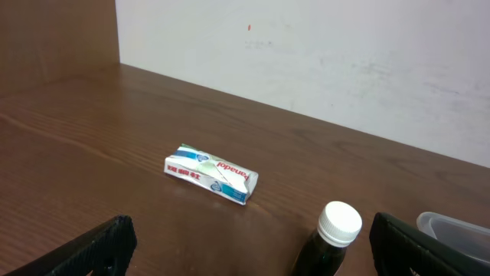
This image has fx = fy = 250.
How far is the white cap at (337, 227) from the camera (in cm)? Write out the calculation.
True span ~ 3.3 cm
Endpoints: (330, 243), (348, 205)
Span in the image = sqrt((348 - 330)**2 + (243 - 205)**2) = 42 px
Depth = focal length * true span / span in the image = 250 * 3.3 / 42 = 19.6 cm
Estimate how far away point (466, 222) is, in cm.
37.5
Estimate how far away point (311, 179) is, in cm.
40.1
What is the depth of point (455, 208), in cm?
40.4
